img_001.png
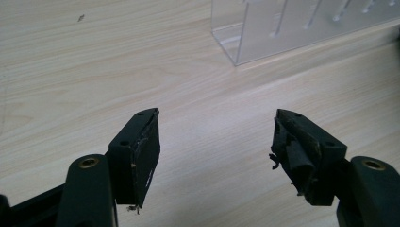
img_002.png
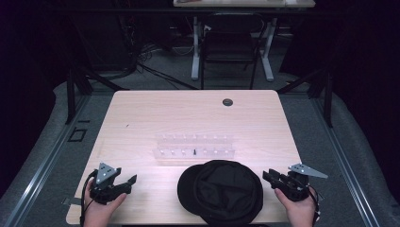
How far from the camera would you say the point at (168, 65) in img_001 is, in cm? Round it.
22 cm
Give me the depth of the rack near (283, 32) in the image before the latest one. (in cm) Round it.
20 cm
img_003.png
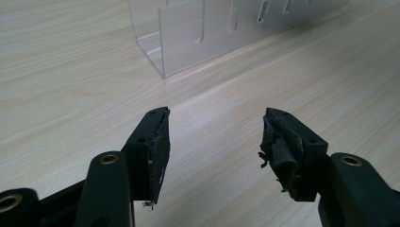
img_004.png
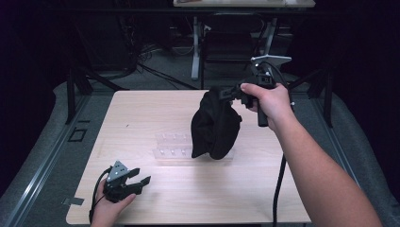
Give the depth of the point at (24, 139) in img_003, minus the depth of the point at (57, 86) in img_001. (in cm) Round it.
-5 cm
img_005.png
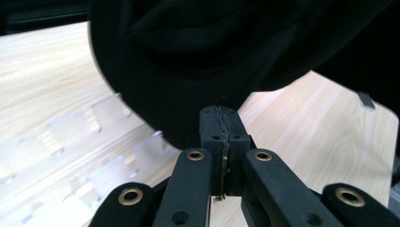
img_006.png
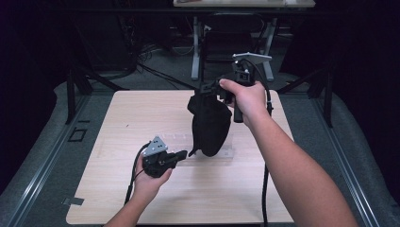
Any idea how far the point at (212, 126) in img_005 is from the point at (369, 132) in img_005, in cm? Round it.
38 cm
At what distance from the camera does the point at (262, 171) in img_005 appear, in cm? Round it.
6 cm
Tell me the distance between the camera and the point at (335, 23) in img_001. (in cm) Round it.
22 cm
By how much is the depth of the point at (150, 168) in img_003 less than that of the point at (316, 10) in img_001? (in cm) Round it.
12 cm
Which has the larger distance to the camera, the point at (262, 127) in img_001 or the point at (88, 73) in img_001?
The point at (88, 73) in img_001
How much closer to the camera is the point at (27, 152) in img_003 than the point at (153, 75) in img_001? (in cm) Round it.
6 cm
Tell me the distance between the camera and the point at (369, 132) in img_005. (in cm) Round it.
34 cm
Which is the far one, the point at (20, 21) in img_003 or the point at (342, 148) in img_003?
The point at (20, 21) in img_003
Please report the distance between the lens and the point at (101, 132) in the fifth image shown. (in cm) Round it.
24 cm
